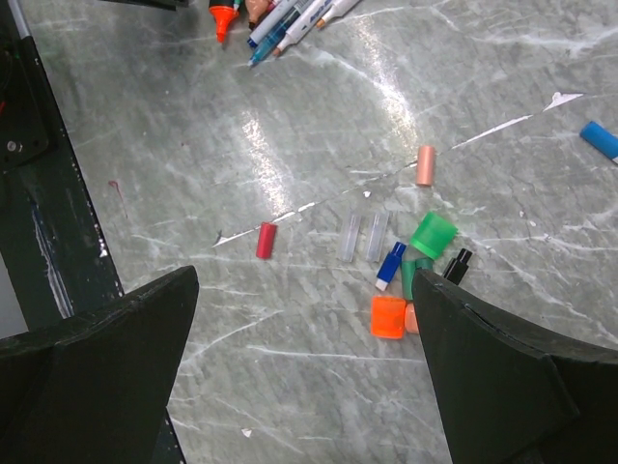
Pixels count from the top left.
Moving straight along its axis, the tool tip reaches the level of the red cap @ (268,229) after 13.1 cm.
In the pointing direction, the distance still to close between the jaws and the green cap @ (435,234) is 10.6 cm.
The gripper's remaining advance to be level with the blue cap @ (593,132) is 15.3 cm.
